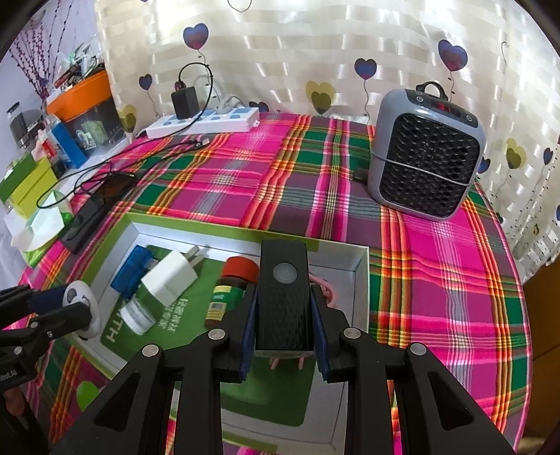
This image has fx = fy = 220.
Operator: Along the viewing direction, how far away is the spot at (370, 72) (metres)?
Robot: approximately 0.310 metres
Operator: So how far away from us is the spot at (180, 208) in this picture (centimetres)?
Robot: approximately 24.2 centimetres
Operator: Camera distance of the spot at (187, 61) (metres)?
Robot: approximately 0.363 metres
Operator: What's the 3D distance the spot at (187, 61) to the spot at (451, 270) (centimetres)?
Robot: approximately 59.7 centimetres
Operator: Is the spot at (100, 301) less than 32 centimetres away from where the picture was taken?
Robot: yes
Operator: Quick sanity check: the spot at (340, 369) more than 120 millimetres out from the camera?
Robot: no
